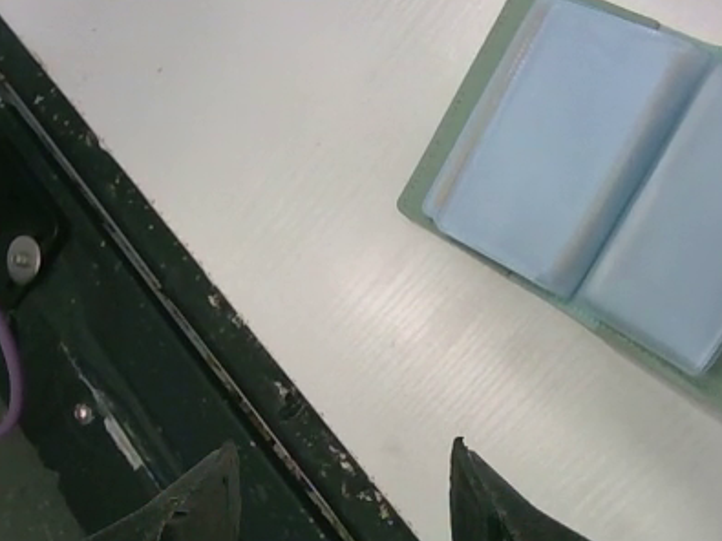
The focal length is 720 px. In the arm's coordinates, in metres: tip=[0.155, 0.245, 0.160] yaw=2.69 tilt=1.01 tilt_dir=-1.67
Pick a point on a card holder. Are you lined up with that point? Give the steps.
Card holder: at (690, 192)
Going straight down, the gripper lands at: (541, 434)
Gap right in the image ≈ 0.058 m
Gap up in the image ≈ 0.080 m
Image right, in the arm's axes = (cos(yaw), sin(yaw)) = (cos(2.69), sin(2.69)) = (-0.900, 0.436)
Image up, in the arm's axes = (-sin(yaw), cos(yaw)) = (-0.436, -0.900)
Move = gap right × image right + gap up × image up = 0.058 × (-0.900, 0.436) + 0.080 × (-0.436, -0.900) = (-0.087, -0.047) m
Target = tip + move = (0.155, 0.245) + (-0.087, -0.047) = (0.068, 0.198) m
Distance to move = √((-0.087)² + (-0.047)²) = 0.099 m
Lined up (within 0.02 m)? 0.099 ≥ 0.02, so no
